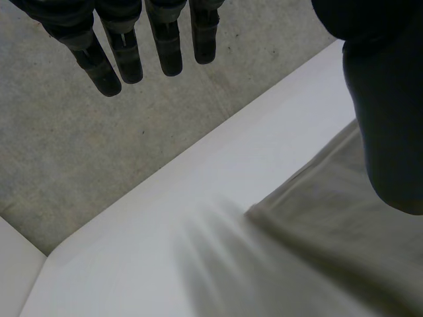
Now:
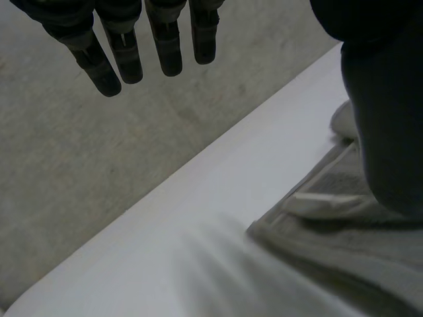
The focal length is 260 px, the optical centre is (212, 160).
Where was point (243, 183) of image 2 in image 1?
[279, 144]
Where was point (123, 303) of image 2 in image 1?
[162, 248]
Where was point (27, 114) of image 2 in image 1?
[64, 72]
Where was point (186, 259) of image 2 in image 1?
[223, 210]
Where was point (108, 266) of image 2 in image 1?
[143, 218]
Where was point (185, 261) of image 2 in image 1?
[223, 212]
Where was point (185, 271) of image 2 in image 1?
[224, 220]
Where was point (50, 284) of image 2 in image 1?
[87, 234]
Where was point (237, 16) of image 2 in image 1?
out of view
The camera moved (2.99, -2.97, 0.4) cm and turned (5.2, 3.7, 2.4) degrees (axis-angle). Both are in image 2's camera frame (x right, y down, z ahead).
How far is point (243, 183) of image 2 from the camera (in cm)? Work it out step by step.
In image 1: (279, 144)
Lens distortion: small
Corrected for the turn = (279, 144) rotated by (-5.2, -3.7, -2.4) degrees = (261, 165)
Parallax in x = 261 - 243 = 18 px
Pixels from centre = 261 - 212 = 49 px
Depth = (focal length * move right - pixels from centre * move ahead) / parallax = (260 * 2.99 - 49 * 0.4) / 18 = (777.4 - 19.6) / 18 = 757.8 / 18 = 42.1 cm
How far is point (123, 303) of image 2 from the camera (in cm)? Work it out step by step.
In image 1: (162, 248)
Lens distortion: small
Corrected for the turn = (162, 248) rotated by (-5.2, -3.7, -2.4) degrees = (147, 279)
Parallax in x = 147 - 123 = 24 px
Pixels from centre = 147 - 212 = -65 px
Depth = (focal length * move right - pixels from centre * move ahead) / parallax = (260 * 2.99 - (-65) * 0.4) / 24 = (777.4 - (-26)) / 24 = 803.4 / 24 = 33.5 cm
